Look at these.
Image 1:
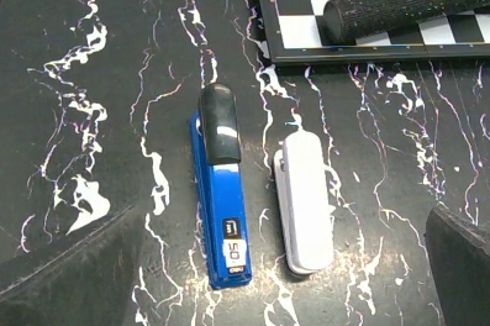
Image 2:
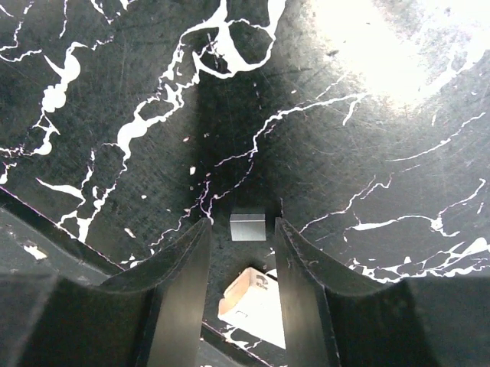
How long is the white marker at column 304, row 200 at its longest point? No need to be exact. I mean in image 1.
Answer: 107 millimeters.
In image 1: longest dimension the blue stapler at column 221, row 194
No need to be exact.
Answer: 154 millimeters.
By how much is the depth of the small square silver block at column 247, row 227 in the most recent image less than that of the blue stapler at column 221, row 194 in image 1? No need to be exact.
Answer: 202 millimeters.
